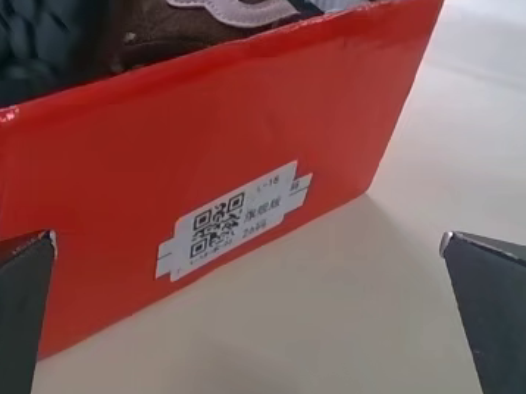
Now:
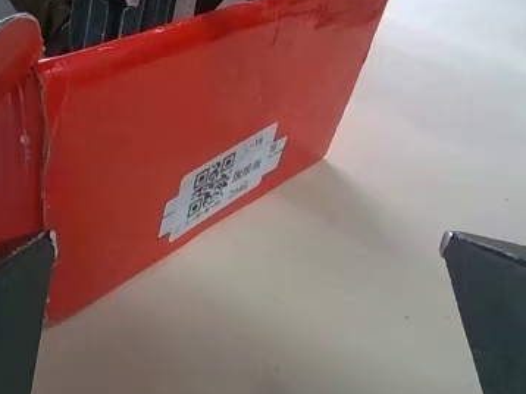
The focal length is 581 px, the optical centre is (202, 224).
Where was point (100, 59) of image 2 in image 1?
moved
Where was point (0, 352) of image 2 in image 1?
on the gripper
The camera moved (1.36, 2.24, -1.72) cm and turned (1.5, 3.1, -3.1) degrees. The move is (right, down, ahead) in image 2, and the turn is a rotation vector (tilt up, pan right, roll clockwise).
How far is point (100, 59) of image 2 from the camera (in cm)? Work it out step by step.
Match in image 1: it moved, so can't triangulate
Depth ≈ 10.4 cm
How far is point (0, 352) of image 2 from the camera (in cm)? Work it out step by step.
Match in image 1: it moves with the camera, so can't triangulate
Depth ≈ 7.4 cm
